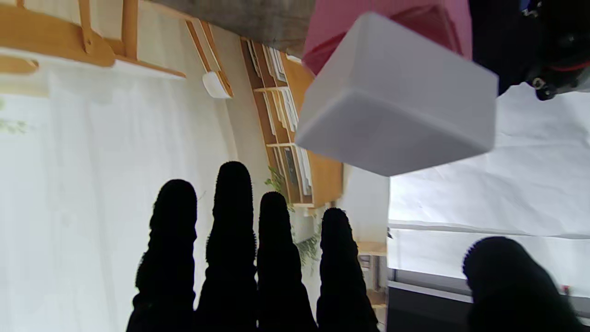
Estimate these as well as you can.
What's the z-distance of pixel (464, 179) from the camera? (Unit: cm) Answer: Around 160.3 cm
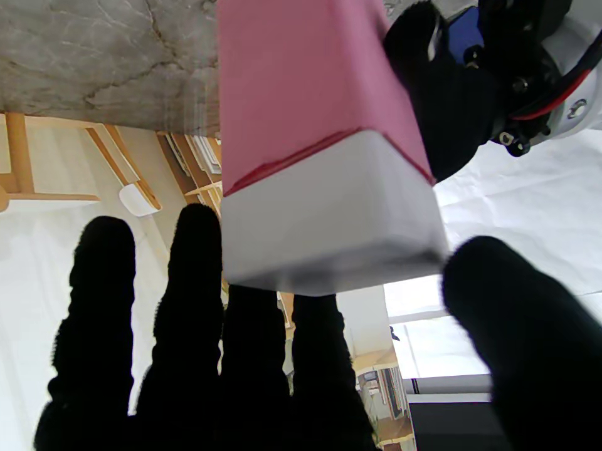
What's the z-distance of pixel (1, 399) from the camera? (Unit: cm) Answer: Around 23.8 cm
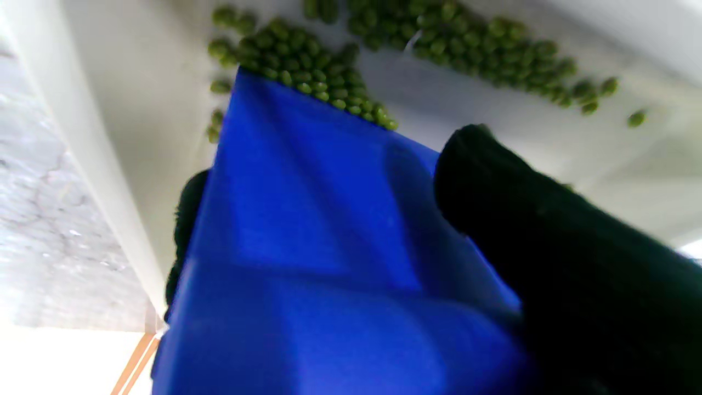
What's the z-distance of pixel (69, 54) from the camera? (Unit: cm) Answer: Around 9.2 cm
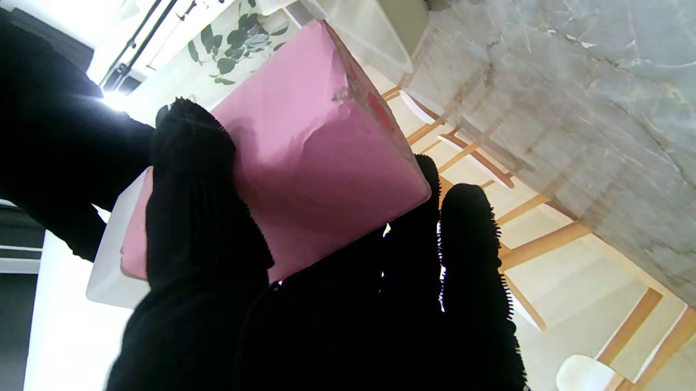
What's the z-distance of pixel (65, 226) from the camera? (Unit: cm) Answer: Around 16.9 cm
